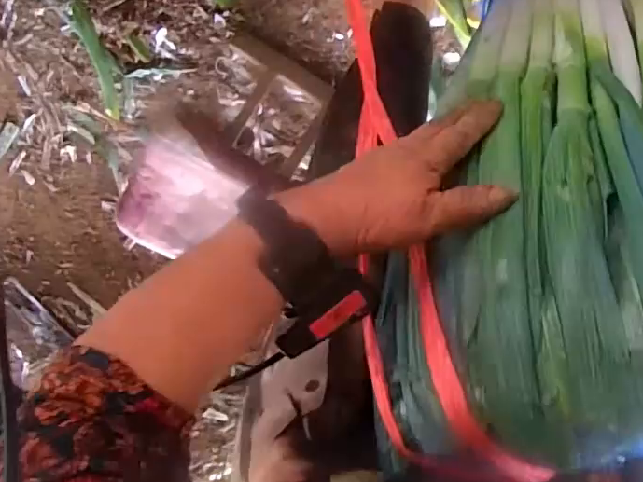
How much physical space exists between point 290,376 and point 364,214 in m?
0.17

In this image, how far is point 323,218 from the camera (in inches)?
13.05

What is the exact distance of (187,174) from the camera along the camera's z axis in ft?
2.44

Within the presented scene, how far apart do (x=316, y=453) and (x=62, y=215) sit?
41.65 inches

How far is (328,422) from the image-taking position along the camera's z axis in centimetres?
43.4

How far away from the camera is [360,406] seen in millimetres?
431

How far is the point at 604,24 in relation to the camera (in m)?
0.42

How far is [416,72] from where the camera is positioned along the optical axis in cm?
71.3

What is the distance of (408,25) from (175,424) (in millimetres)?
590

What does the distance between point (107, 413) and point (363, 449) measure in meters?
0.22

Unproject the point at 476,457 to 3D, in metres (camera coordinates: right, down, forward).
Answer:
(0.089, 0.132, 0.321)

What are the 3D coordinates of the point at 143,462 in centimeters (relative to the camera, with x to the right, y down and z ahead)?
(-9.5, 10.3, 26.1)

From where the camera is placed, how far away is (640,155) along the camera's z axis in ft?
1.06

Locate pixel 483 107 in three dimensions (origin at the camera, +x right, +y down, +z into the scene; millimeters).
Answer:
(112, -96, 391)

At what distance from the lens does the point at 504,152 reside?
372 millimetres

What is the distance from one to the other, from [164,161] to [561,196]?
548 millimetres

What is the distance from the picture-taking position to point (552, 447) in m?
0.29
